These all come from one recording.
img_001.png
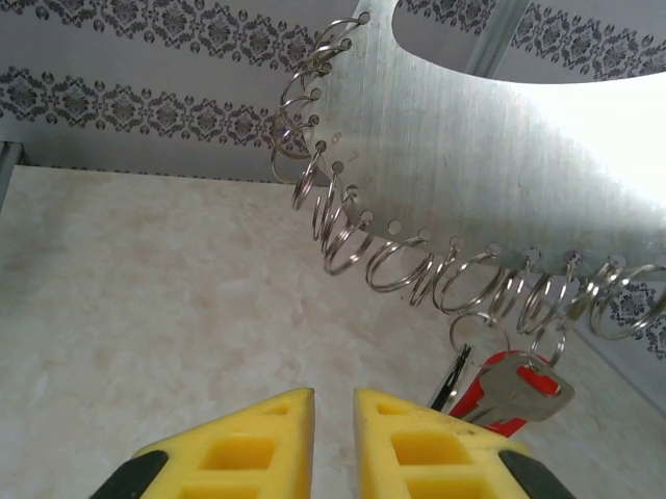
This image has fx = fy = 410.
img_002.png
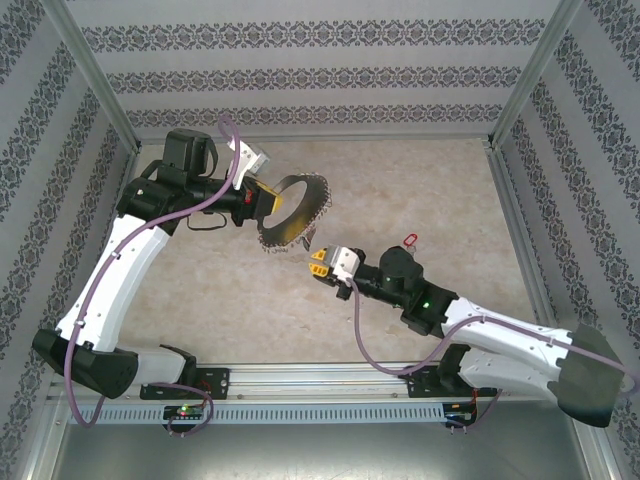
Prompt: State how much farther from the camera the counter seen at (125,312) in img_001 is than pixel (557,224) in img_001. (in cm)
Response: 28.8 cm

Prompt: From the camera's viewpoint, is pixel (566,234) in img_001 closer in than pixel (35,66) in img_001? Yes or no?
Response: Yes

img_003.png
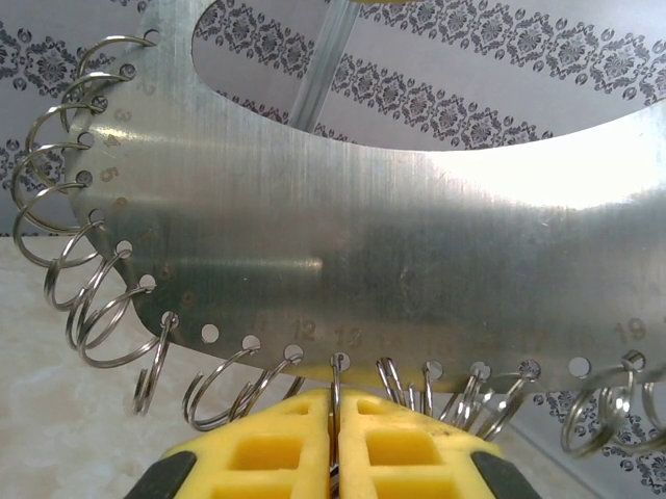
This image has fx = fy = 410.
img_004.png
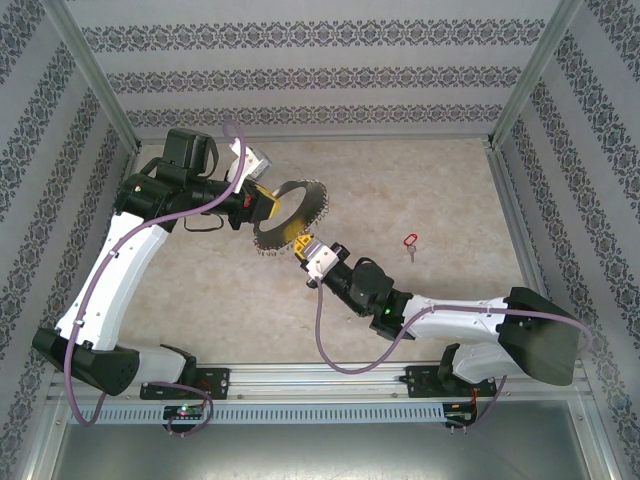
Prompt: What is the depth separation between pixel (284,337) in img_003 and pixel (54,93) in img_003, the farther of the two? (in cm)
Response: 42.6 cm

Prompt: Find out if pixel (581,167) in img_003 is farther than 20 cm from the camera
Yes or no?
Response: No

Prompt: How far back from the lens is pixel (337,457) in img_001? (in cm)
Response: 33.8 cm

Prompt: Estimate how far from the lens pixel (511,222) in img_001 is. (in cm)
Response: 10.9 cm

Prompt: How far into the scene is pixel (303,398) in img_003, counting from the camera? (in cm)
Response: 8.3 cm

